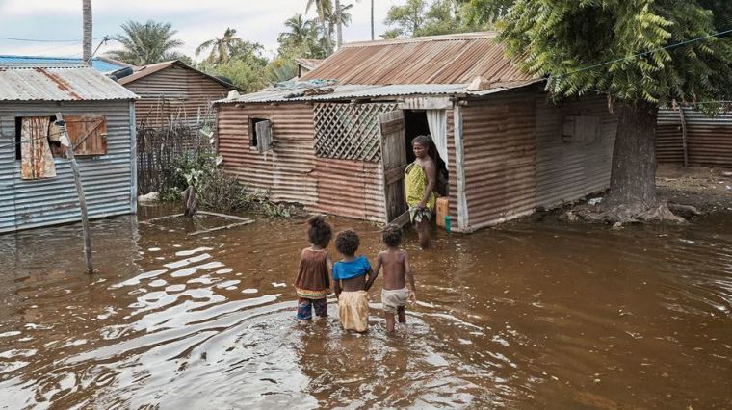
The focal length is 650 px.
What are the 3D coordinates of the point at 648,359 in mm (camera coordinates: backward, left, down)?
(-5508, -2411, 1319)

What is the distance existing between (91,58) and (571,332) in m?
17.0

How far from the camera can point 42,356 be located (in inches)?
233

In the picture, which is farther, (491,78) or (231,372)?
(491,78)

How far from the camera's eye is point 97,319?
6.91m

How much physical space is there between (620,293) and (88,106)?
394 inches

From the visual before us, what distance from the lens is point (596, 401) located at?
4.73 meters

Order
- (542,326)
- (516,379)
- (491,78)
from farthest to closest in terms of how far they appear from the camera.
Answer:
(491,78) > (542,326) > (516,379)

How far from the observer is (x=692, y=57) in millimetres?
9414

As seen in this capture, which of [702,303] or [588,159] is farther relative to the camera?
[588,159]

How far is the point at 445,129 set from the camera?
10539mm

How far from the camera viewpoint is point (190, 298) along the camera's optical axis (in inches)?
299

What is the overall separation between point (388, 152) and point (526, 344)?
547cm

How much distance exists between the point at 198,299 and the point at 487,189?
5.41 m

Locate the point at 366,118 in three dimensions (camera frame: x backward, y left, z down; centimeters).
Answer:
(-1152, -1, -154)

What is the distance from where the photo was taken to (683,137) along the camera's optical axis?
1675 centimetres

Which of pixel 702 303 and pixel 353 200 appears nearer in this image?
pixel 702 303

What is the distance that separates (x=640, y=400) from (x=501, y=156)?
6809 mm

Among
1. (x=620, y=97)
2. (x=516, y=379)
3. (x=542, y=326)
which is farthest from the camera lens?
(x=620, y=97)

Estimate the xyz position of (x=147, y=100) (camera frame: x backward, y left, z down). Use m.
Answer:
(-22.34, 7.55, -3.62)

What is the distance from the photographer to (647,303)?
277 inches

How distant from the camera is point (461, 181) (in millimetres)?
10375

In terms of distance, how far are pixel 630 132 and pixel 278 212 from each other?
6713mm
